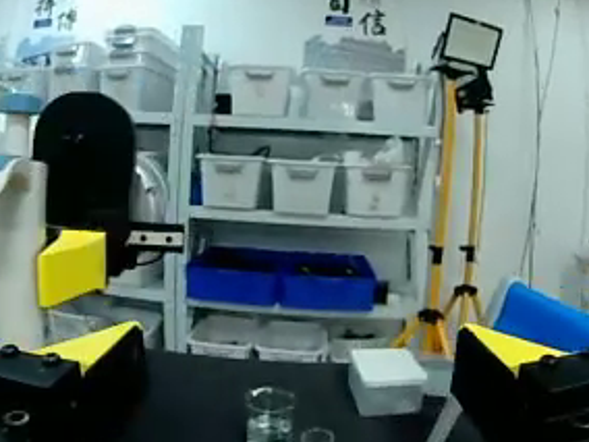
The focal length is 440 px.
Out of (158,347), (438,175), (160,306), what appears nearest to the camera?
(438,175)

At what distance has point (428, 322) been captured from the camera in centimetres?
185.1

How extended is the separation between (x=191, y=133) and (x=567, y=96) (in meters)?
2.350

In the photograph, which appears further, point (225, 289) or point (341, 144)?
point (341, 144)

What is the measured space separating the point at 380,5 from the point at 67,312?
249.3cm

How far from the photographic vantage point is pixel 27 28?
2.393 metres

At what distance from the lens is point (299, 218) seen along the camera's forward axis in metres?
1.911

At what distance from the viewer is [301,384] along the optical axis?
743mm

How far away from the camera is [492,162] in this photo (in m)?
2.422

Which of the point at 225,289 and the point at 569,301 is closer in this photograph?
the point at 225,289

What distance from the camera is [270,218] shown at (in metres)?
1.923

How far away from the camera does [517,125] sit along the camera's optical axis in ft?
7.890

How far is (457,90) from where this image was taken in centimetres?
205.9

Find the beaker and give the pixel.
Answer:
(270,420)

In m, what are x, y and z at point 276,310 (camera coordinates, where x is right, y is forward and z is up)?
(-0.080, 1.946, -0.402)

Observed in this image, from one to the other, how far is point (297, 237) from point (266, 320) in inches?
19.86

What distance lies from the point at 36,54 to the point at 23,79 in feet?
2.203

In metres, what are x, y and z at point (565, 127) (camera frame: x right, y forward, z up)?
(1.764, 2.412, 0.568)
